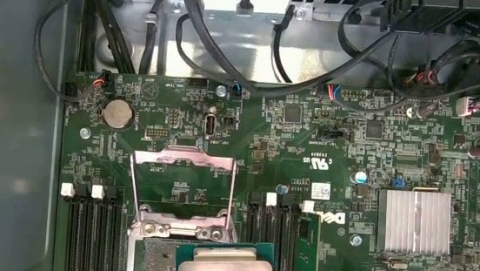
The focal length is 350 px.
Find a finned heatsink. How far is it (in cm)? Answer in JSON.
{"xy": [413, 220], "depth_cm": 22.8}
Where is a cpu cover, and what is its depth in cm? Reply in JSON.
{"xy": [183, 154], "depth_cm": 24.2}
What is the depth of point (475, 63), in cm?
23.5
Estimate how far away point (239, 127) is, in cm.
24.4
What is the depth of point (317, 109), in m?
0.244
